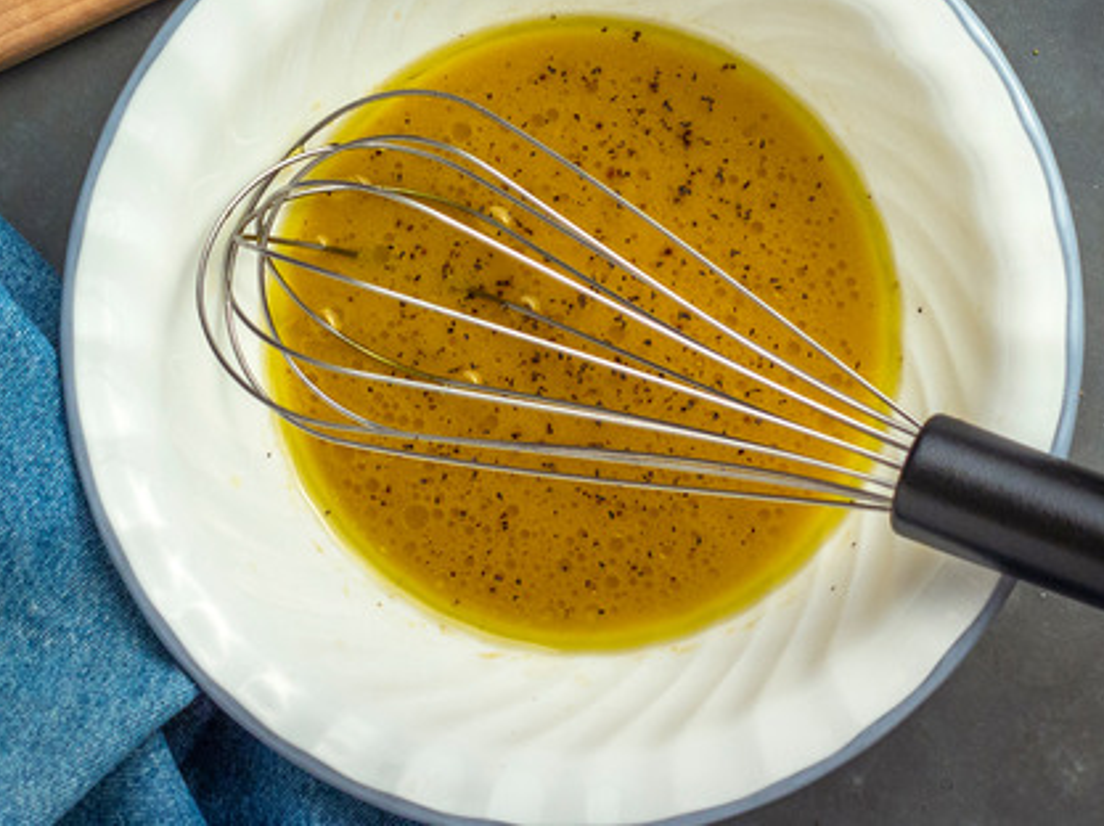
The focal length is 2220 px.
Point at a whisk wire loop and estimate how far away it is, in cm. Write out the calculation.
Pixel: (496, 229)
Opposite edges: (215, 229), (904, 451)
Size in pixels = √((904 - 215)² + (451 - 229)²) = 724 px
True size ≈ 13.8 cm
Depth = focal length · true size / size in pixels = 2220 · 13.8 / 724 = 42.3 cm
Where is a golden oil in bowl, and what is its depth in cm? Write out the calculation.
Pixel: (681, 181)
Opposite edges: (485, 626), (702, 43)
Size in pixels = √((702 - 485)² + (626 - 43)²) = 622 px
True size ≈ 12.0 cm
Depth = focal length · true size / size in pixels = 2220 · 12.0 / 622 = 42.8 cm
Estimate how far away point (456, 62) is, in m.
0.430
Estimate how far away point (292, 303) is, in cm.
43.2
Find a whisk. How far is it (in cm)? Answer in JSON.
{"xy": [758, 409], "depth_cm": 38.4}
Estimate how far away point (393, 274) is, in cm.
42.7
